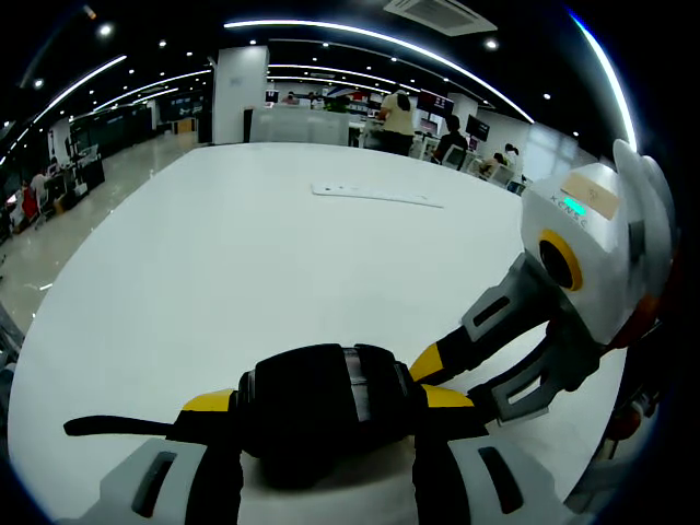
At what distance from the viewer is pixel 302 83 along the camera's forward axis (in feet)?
15.065

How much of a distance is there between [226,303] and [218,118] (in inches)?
229.82

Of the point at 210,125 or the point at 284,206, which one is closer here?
the point at 284,206

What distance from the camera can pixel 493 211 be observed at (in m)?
0.575

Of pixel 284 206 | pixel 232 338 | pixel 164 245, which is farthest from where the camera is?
pixel 284 206

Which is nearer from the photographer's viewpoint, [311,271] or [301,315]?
[301,315]

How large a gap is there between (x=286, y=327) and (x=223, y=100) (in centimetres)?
596.1

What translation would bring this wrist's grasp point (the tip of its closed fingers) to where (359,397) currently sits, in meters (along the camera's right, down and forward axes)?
(0.004, -0.016, -0.042)

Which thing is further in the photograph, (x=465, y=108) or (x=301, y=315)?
(x=465, y=108)

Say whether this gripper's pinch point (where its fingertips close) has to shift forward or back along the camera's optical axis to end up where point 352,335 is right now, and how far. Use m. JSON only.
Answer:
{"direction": "forward", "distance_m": 0.079}

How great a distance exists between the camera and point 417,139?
10.125ft

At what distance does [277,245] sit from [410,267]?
16.8 cm

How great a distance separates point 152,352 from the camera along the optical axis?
14.4 centimetres

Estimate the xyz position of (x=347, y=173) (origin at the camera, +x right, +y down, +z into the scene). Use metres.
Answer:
(0.023, -0.267, 0.555)

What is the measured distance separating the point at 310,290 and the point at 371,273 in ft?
0.245

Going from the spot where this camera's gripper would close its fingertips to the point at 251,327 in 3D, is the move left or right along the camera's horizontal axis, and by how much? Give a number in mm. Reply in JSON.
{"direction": "left", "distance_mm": 78}

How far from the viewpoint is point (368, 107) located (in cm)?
474.9

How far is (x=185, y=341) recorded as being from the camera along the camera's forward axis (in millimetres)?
161

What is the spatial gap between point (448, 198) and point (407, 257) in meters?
0.374

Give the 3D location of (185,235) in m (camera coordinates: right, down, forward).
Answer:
(-0.213, -0.058, 0.270)

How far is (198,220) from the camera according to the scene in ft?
0.993

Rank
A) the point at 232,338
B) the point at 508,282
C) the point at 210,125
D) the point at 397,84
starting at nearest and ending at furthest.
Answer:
the point at 508,282
the point at 232,338
the point at 210,125
the point at 397,84

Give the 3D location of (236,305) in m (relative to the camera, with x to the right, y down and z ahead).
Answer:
(-0.094, 0.026, 0.200)

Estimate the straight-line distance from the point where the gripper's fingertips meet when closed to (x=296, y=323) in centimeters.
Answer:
9.2

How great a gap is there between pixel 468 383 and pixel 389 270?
155 mm

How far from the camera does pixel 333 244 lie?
0.295 meters

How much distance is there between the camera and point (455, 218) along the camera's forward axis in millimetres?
445
